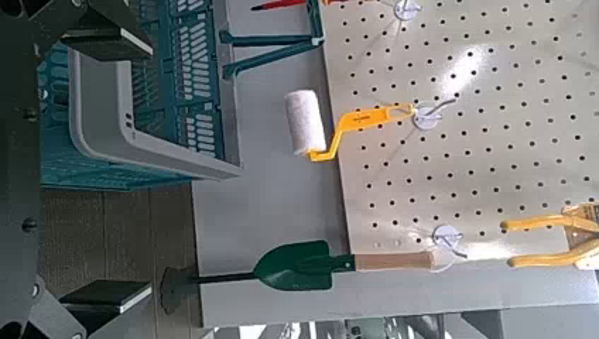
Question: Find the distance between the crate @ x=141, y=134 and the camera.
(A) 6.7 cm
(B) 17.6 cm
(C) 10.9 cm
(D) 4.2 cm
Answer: (B) 17.6 cm

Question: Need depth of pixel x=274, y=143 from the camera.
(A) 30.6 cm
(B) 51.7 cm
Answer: (B) 51.7 cm

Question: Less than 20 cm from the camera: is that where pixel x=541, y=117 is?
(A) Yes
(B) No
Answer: (B) No

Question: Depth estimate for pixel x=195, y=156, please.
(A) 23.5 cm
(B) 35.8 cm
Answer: (A) 23.5 cm

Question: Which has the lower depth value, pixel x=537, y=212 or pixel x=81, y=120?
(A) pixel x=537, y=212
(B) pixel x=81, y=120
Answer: (B) pixel x=81, y=120

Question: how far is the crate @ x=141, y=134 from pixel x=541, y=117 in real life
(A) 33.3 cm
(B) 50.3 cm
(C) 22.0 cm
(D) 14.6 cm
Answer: (B) 50.3 cm

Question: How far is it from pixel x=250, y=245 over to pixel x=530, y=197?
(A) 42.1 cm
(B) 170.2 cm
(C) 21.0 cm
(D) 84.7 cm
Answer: (A) 42.1 cm

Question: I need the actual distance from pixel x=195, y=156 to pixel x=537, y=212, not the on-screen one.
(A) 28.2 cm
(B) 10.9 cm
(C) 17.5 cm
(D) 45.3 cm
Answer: (D) 45.3 cm

